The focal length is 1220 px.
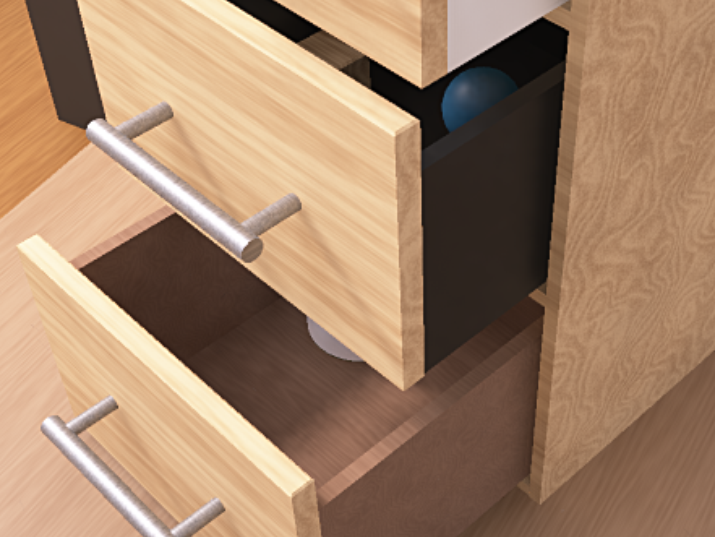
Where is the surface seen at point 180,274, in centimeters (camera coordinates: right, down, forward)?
(-9.7, 0.4, 67.4)

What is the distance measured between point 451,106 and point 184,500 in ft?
0.77

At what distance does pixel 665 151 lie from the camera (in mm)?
532

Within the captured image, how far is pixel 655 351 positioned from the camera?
648 mm

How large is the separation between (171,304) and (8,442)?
0.398ft

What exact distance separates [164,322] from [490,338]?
188mm

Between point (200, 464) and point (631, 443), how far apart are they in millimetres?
251

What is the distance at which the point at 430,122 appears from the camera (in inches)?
24.72

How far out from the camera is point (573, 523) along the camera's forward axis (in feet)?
2.08

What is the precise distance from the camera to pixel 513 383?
0.58m

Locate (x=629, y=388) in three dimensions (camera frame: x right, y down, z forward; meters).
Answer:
(0.146, 0.064, 0.649)

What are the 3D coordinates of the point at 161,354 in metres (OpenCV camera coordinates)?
(-0.086, 0.038, 0.541)

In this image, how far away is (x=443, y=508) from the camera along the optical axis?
23.41 inches

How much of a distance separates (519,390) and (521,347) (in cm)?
2.9

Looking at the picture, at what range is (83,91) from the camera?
73.09 inches

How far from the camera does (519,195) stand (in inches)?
19.34

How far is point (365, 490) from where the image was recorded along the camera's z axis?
529 millimetres

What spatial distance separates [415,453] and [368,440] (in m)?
0.12
